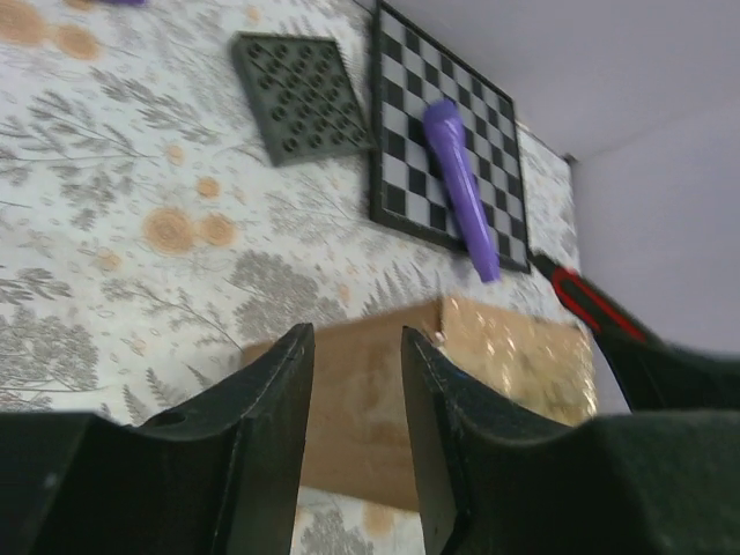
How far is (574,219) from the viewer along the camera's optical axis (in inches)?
34.14

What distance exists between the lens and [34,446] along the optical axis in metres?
0.032

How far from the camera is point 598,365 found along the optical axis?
32.23 inches

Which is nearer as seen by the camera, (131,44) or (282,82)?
(131,44)

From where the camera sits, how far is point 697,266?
0.739 meters

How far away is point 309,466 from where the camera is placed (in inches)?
12.84

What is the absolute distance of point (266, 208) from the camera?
429 millimetres

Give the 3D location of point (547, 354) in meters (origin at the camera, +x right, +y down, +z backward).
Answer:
(0.117, 0.045, -0.283)

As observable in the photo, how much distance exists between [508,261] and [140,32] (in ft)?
1.677

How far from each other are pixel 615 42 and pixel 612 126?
8.34 inches

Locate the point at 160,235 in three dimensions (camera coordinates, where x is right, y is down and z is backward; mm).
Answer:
(-160, -37, -360)

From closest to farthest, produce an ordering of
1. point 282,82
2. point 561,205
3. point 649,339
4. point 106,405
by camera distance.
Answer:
1. point 106,405
2. point 649,339
3. point 282,82
4. point 561,205

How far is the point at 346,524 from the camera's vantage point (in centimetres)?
41.4

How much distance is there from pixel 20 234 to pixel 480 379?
0.309 m

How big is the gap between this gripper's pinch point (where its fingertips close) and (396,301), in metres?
0.367

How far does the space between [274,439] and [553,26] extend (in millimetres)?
738

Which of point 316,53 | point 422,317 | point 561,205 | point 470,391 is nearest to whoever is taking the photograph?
point 470,391

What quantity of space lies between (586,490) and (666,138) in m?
0.994

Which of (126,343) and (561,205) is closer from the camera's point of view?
(126,343)

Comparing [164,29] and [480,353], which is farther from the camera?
[164,29]

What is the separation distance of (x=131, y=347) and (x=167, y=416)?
0.949 feet

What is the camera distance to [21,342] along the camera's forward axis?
0.288m

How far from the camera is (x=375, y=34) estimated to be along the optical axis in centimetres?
56.4

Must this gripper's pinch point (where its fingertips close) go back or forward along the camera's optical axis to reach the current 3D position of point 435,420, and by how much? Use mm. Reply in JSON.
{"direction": "back", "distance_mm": 65}

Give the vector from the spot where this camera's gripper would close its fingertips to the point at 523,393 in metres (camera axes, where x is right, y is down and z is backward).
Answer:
(0.093, 0.046, -0.107)

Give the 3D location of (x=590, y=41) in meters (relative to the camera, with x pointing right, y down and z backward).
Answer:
(0.338, -0.355, -0.661)

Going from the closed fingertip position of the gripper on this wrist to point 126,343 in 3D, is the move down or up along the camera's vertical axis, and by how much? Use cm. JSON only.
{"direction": "down", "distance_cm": 2.7}
